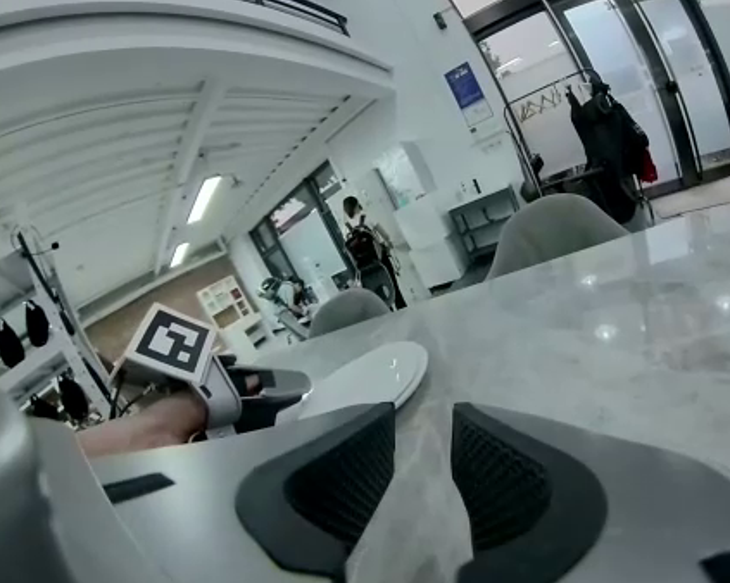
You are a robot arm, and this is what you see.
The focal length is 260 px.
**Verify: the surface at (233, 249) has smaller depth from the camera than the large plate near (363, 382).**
nope

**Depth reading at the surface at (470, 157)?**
approx. 2.49 m

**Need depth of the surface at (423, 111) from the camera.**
approx. 2.56 m

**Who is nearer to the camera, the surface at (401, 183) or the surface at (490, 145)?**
the surface at (490, 145)

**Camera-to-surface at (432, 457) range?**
approx. 0.18 m

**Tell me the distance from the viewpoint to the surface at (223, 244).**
approx. 5.52 m

